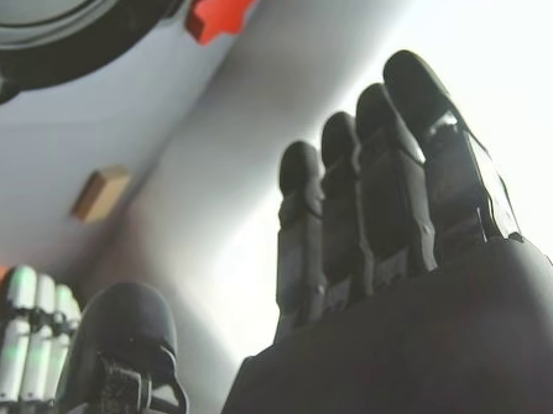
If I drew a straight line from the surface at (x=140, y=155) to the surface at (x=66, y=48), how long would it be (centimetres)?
Somewhere around 18.8 centimetres.
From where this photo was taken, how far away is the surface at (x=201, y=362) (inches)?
Around 20.9 inches.
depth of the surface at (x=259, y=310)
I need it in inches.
Somewhere near 18.8 inches.
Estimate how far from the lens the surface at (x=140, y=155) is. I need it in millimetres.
Its depth is about 429 millimetres.
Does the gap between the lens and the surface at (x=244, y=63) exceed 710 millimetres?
nope
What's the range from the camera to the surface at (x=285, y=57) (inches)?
I'd estimate 15.3 inches.
